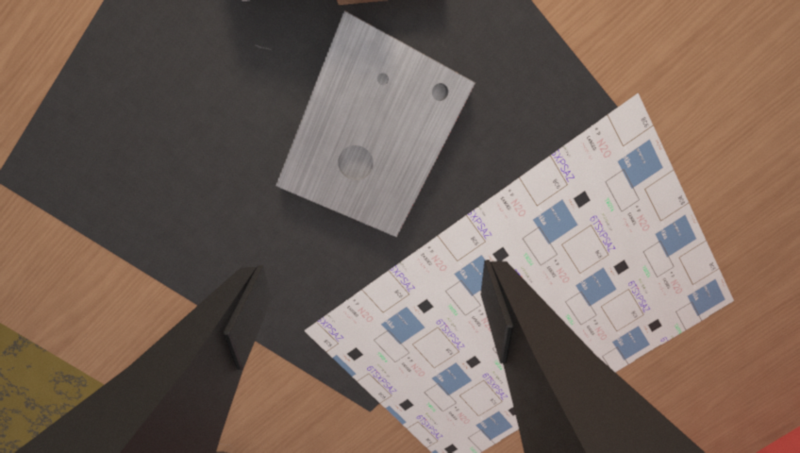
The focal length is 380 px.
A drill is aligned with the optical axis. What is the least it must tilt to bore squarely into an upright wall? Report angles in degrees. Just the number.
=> 69
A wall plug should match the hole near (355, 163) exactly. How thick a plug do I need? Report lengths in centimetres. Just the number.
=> 2
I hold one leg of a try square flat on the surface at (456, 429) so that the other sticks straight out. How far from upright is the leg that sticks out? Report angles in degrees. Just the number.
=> 0
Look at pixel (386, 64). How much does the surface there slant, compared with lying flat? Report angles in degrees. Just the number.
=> 0
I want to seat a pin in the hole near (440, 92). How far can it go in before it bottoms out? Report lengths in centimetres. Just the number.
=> 1
